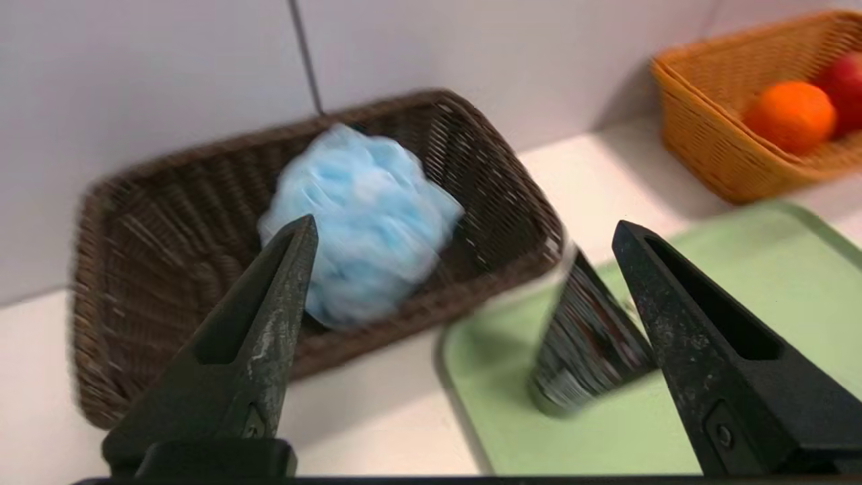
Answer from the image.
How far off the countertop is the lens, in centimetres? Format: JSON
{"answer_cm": 31.8}

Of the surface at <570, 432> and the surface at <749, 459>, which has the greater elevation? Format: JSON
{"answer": "surface at <749, 459>"}

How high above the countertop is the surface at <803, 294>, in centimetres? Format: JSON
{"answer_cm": 0.0}

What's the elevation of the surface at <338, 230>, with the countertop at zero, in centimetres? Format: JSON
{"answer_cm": 11.5}

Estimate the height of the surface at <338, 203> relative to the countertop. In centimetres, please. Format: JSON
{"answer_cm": 12.3}

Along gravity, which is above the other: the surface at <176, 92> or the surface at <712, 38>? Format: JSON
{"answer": "surface at <176, 92>"}

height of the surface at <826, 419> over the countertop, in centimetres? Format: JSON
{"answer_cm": 24.9}

